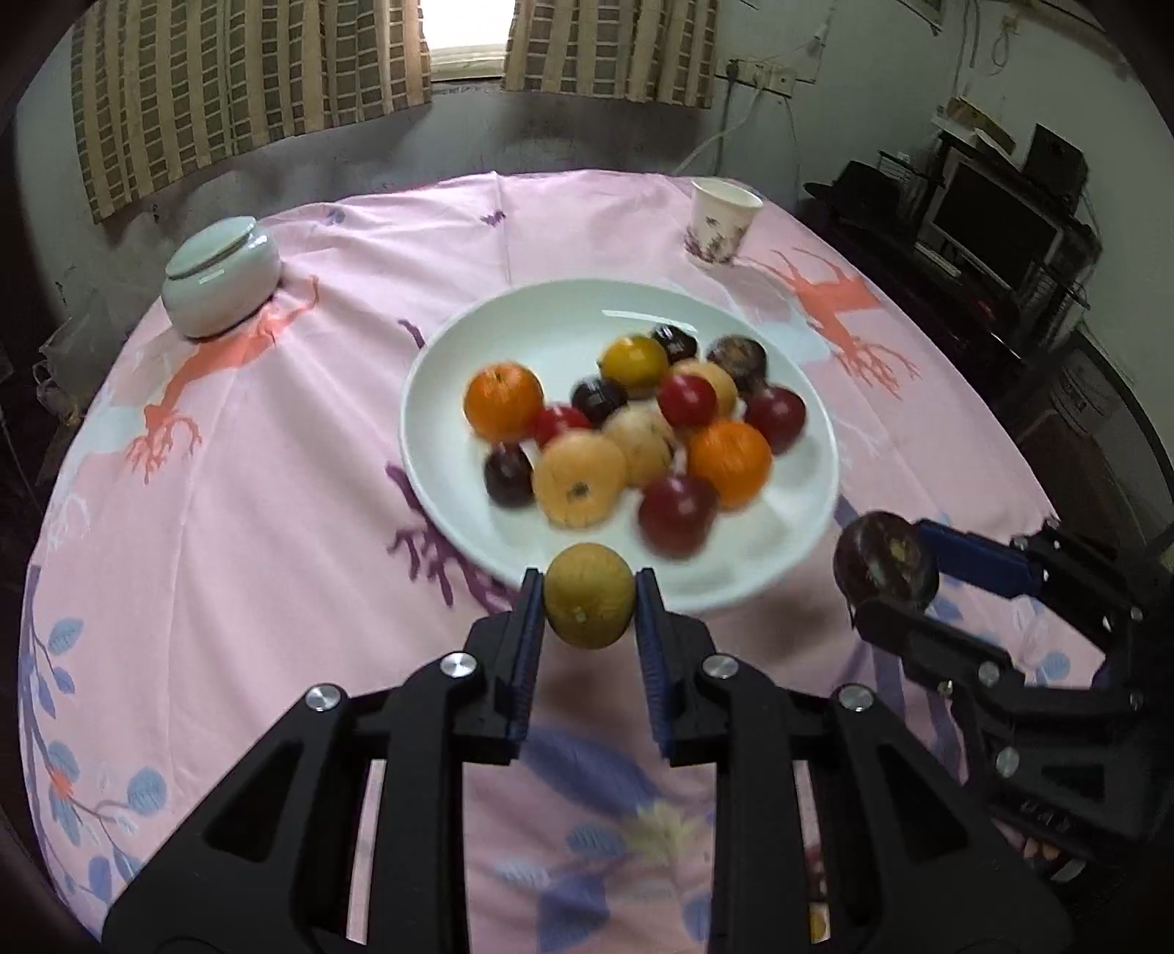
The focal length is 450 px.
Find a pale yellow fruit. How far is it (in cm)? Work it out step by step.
Position in the image: (588, 591)
Edge pixels: (544, 595), (635, 595)
Size in the image = 635 − 544 = 91 px
Real size ≈ 2.4 cm
Distance = focal length × real size ÷ size in the image = 450 × 2.4 ÷ 91 = 11.9 cm
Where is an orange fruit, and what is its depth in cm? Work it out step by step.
Position in the image: (503, 395)
Edge pixels: (464, 402), (543, 402)
Size in the image = 543 − 464 = 79 px
Real size ≈ 4.3 cm
Distance = focal length × real size ÷ size in the image = 450 × 4.3 ÷ 79 = 24.5 cm
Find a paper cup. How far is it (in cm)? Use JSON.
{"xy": [723, 207], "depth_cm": 35.4}
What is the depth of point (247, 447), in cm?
24.1
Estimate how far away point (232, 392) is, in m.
0.269
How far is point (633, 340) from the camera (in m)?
0.266
